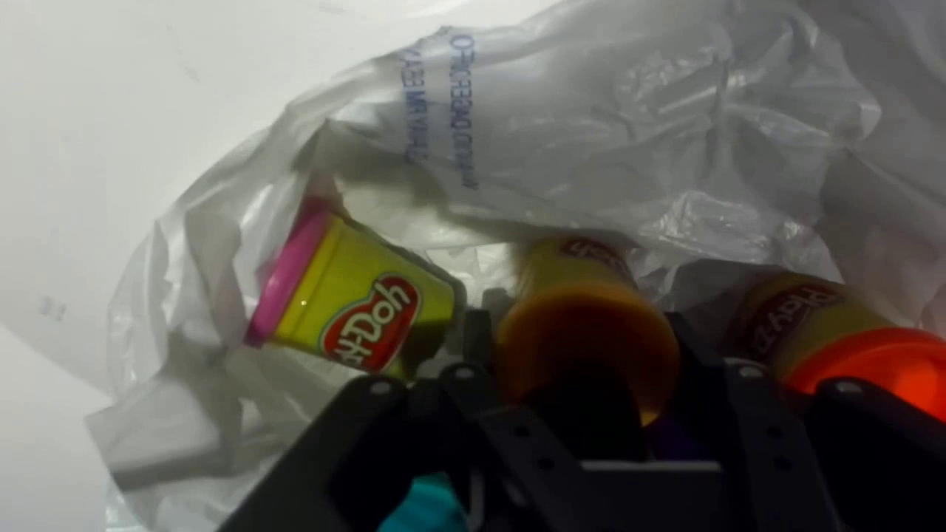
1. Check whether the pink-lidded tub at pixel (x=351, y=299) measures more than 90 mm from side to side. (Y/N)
N
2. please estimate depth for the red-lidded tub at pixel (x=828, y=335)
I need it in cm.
Depth: 15.4 cm.
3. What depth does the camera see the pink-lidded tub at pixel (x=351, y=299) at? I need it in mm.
That's 157 mm.
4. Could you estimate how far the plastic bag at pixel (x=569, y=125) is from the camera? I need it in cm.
Somewhere near 14.7 cm.
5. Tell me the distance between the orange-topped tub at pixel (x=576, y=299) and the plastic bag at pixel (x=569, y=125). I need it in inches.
It's about 1.9 in.
